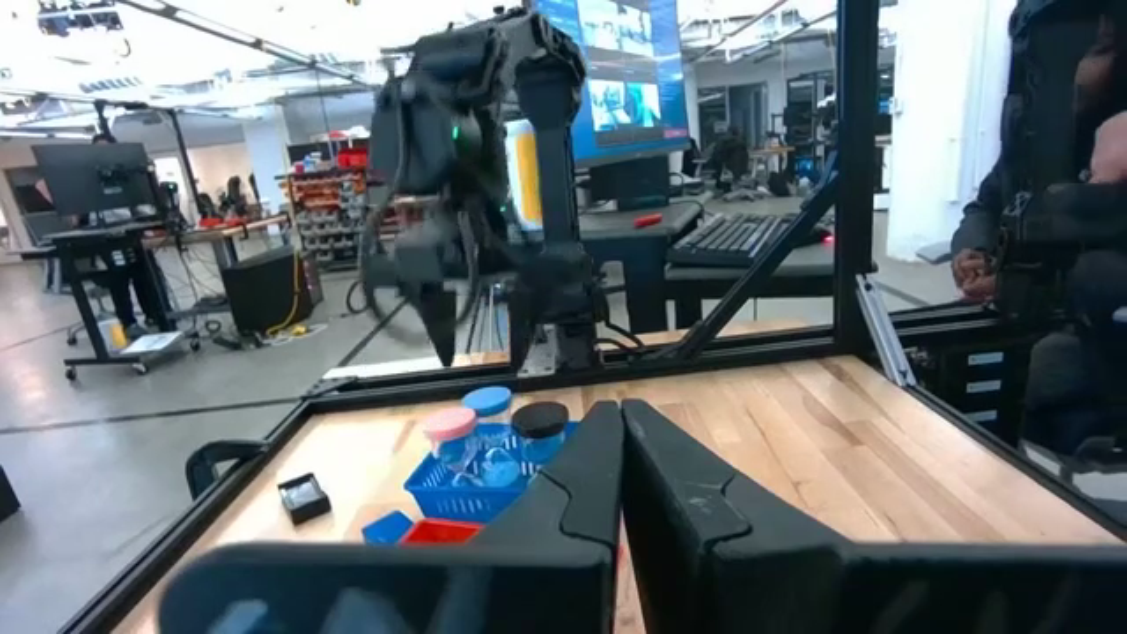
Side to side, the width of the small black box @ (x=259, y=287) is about 25.5 inches.
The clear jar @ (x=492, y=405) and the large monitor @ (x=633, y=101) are 37.7 inches apart.
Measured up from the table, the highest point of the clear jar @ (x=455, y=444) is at 4.0 inches.
